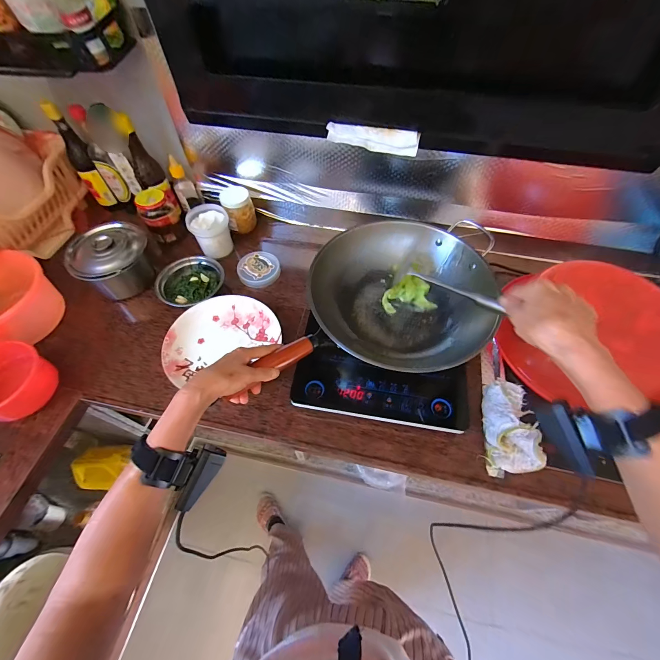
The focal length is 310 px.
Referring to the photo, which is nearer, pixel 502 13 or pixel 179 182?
pixel 502 13

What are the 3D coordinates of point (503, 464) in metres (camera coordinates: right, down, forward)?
(0.298, 0.231, 0.525)

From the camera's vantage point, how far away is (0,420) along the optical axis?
1.747ft

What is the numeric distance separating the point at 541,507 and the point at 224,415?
117.6cm

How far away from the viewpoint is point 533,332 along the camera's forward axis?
30.8 cm

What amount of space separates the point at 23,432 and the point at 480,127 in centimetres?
117.7

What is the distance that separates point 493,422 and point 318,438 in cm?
31.1

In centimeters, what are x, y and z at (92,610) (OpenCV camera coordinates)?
(-19.9, 23.6, 25.6)

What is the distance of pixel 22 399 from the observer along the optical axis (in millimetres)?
543

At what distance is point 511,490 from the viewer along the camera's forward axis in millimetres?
525

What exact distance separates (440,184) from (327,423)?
829 mm

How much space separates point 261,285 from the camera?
73.9 cm

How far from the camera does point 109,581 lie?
0.271m

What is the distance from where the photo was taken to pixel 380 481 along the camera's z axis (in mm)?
1088

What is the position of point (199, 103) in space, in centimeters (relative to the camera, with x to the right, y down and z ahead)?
(-27.0, -46.9, 63.2)

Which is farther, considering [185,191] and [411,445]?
[185,191]

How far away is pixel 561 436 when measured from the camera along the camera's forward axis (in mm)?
304

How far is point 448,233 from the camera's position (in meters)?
0.639

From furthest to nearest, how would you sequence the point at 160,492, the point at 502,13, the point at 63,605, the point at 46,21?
the point at 502,13
the point at 46,21
the point at 160,492
the point at 63,605

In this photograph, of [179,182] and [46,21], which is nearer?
[46,21]

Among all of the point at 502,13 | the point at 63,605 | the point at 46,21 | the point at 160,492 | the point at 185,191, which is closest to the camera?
the point at 63,605

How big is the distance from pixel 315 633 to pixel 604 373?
0.397 m

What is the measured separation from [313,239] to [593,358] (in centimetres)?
75.7
